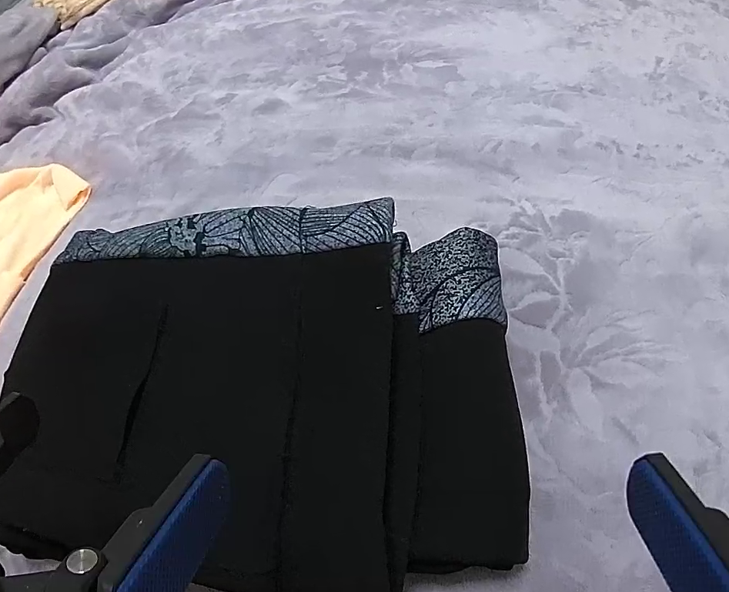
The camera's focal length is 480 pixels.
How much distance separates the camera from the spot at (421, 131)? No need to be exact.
approximately 0.37 metres

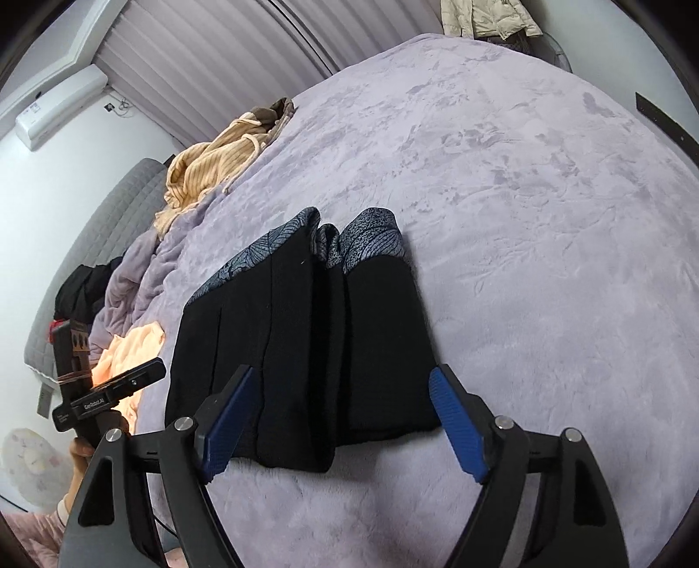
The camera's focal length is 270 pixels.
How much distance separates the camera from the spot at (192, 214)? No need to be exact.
approximately 0.78 metres

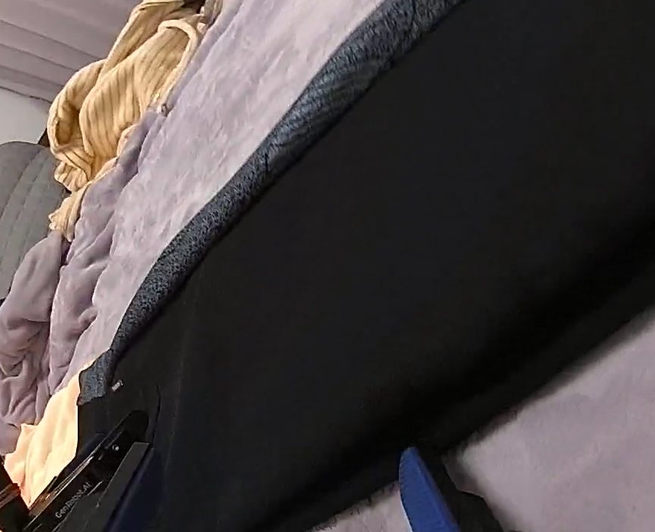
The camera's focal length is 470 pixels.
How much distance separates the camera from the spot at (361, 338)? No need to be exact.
approximately 0.14 metres

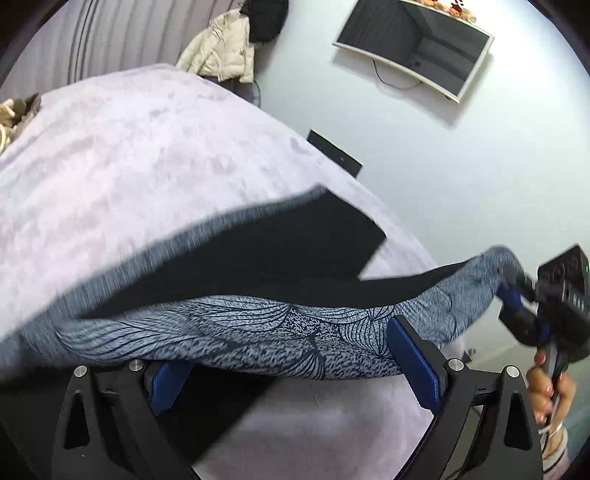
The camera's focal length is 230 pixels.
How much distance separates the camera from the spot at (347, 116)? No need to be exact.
approximately 1.09 metres

